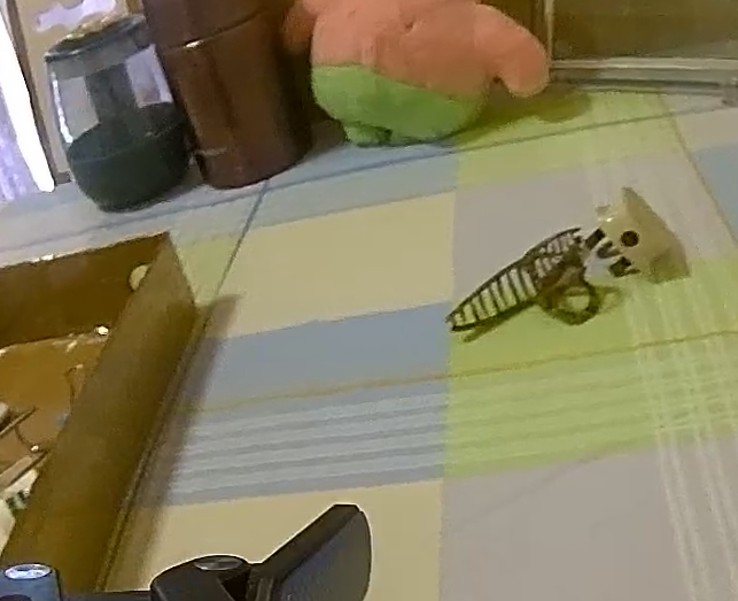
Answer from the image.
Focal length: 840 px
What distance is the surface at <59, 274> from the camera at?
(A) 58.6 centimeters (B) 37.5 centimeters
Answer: (A)
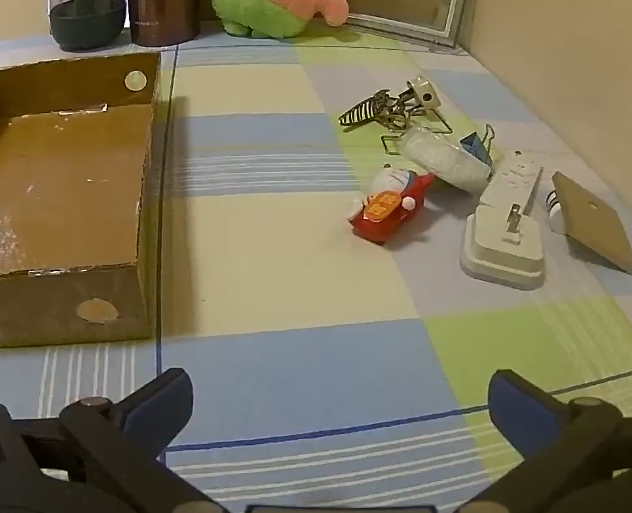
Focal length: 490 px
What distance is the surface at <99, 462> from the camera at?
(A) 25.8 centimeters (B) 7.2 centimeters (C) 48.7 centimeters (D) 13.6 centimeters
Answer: (B)
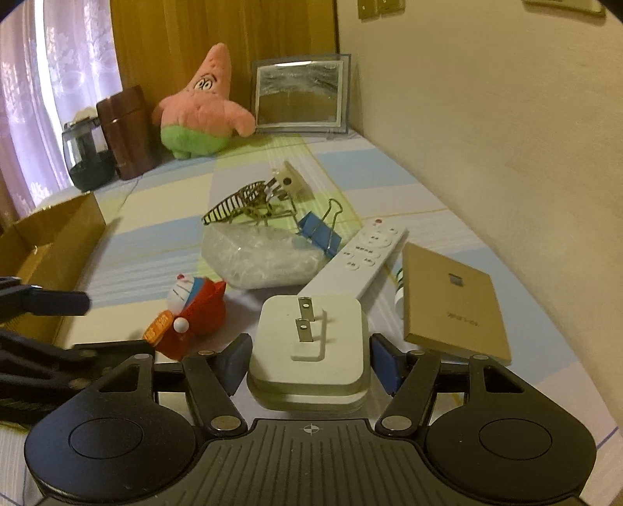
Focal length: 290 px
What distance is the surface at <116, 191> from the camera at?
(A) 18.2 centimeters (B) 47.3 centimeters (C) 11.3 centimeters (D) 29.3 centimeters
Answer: (B)
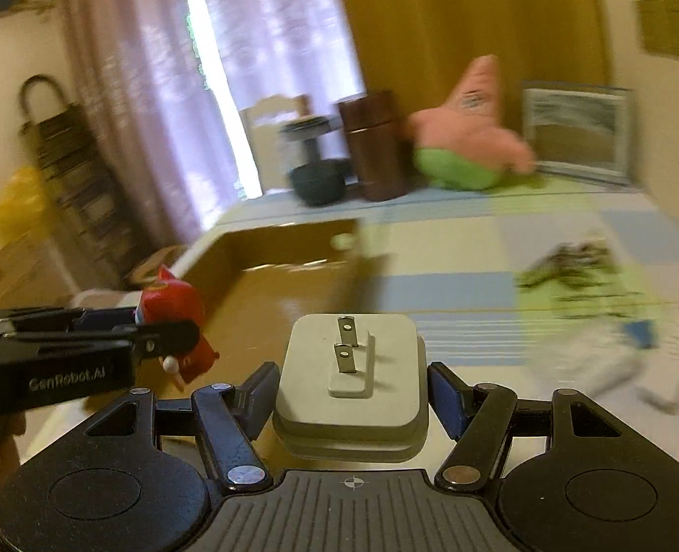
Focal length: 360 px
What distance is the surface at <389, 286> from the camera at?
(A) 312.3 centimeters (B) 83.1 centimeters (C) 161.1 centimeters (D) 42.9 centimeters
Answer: (D)
